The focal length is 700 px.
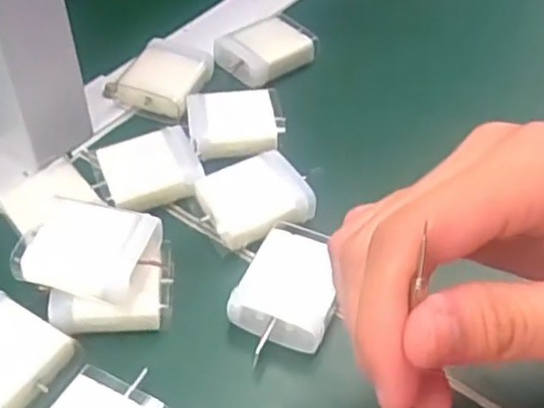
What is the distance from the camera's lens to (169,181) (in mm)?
346

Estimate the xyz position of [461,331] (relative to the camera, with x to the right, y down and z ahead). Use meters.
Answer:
(0.048, 0.032, 0.178)

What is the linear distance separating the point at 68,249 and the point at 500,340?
0.606ft

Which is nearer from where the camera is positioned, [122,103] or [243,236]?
[243,236]

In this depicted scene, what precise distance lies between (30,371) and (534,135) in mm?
203

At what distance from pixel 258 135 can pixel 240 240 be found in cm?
6.7

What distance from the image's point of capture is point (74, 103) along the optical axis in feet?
1.21

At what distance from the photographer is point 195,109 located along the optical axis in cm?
37.6

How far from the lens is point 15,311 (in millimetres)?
287

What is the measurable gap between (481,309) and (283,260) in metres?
0.14

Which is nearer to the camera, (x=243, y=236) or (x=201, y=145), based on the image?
(x=243, y=236)

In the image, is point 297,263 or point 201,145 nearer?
point 297,263

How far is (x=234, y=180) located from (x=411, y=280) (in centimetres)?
17.4

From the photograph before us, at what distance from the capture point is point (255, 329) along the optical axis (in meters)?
0.30

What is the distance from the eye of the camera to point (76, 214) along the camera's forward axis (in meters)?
0.30

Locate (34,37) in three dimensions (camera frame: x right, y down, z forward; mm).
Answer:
(-116, -81, 336)

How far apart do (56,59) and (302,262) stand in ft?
0.53

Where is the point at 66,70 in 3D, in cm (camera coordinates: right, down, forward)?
(-10.5, -6.9, 35.5)

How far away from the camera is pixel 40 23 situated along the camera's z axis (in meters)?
0.33

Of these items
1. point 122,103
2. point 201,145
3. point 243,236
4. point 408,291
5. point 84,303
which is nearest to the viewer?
point 408,291

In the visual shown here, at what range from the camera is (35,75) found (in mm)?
346

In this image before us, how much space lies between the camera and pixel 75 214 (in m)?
0.30

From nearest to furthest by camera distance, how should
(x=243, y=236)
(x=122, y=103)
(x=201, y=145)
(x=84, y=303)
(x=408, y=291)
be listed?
1. (x=408, y=291)
2. (x=84, y=303)
3. (x=243, y=236)
4. (x=201, y=145)
5. (x=122, y=103)
